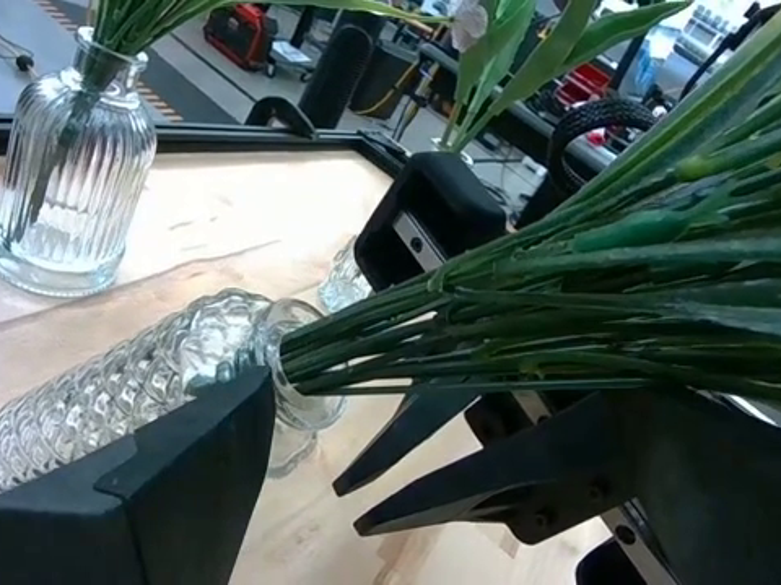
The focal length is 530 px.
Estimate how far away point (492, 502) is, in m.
0.16
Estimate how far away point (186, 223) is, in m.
0.39
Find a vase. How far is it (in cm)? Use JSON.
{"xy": [83, 138], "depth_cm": 24.4}
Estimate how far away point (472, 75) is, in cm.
32.7
